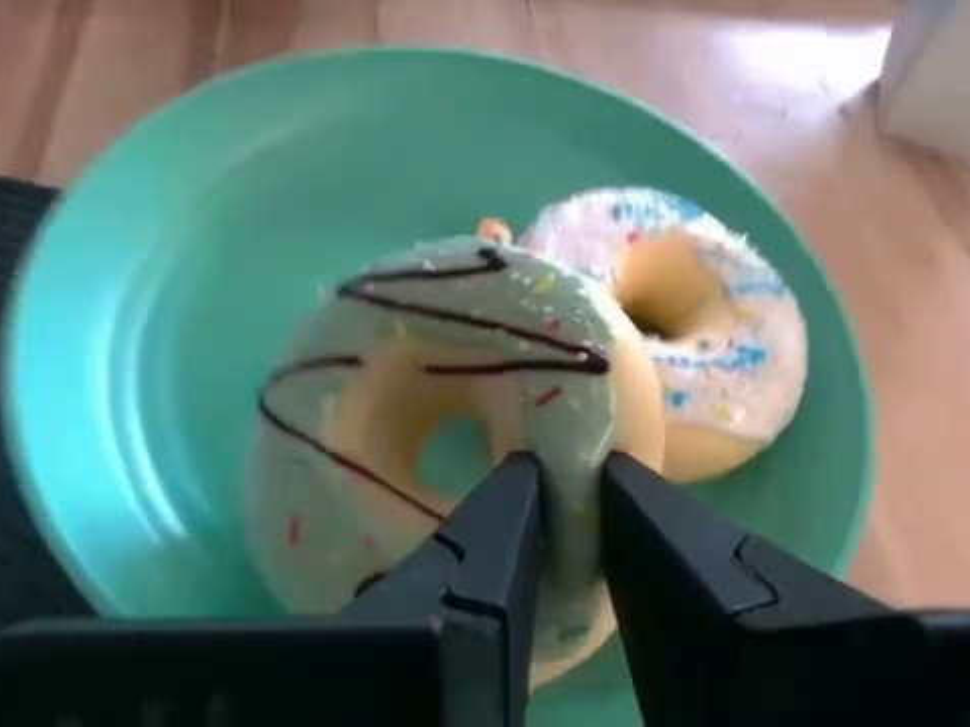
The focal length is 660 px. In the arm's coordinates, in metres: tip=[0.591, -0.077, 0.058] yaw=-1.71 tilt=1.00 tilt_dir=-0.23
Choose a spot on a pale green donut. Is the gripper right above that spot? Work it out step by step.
Pale green donut: pixel (433, 435)
Where the gripper would land: (577, 478)
Error right in the image ~ -0.025 m
Error up in the image ~ 0.010 m
Image right, in the arm's axes = (cos(yaw), sin(yaw)) = (cos(-1.71), sin(-1.71)) = (-0.139, -0.990)
Image up, in the arm's axes = (-sin(yaw), cos(yaw)) = (0.990, -0.139)
Move = error right * image right + error up * image up = -0.025 * (-0.139, -0.990) + 0.010 * (0.990, -0.139) = (0.013, 0.023) m
New position = tip + move = (0.591, -0.077) + (0.013, 0.023) = (0.604, -0.054) m
Distance to move = sqrt(0.013**2 + 0.023**2) = 0.026 m
Lined up (within 0.02 m)? 0.026 >= 0.02, so no
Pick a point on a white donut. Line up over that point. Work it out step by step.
White donut: pixel (696, 354)
Where the gripper would land: (577, 478)
Error right in the image ~ 0.031 m
Error up in the image ~ 0.038 m
Image right, in the arm's axes = (cos(yaw), sin(yaw)) = (cos(-1.71), sin(-1.71)) = (-0.139, -0.990)
Image up, in the arm's axes = (-sin(yaw), cos(yaw)) = (0.990, -0.139)
Move = error right * image right + error up * image up = 0.031 * (-0.139, -0.990) + 0.038 * (0.990, -0.139) = (0.033, -0.036) m
New position = tip + move = (0.591, -0.077) + (0.033, -0.036) = (0.624, -0.113) m
Distance to move = sqrt(0.033**2 + (-0.036)**2) = 0.049 m
Already lined up (within 0.02 m)? 0.049 >= 0.02, so no
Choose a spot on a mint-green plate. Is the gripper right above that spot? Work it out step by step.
Mint-green plate: pixel (160, 265)
Where the gripper would land: (577, 478)
Error right in the image ~ -0.096 m
Error up in the image ~ 0.067 m
Image right, in the arm's axes = (cos(yaw), sin(yaw)) = (cos(-1.71), sin(-1.71)) = (-0.139, -0.990)
Image up, in the arm's axes = (-sin(yaw), cos(yaw)) = (0.990, -0.139)
Move = error right * image right + error up * image up = -0.096 * (-0.139, -0.990) + 0.067 * (0.990, -0.139) = (0.080, 0.086) m
New position = tip + move = (0.591, -0.077) + (0.080, 0.086) = (0.671, 0.009) m
Distance to move = sqrt(0.080**2 + 0.086**2) = 0.117 m
Lined up (within 0.02 m)? 0.117 >= 0.02, so no
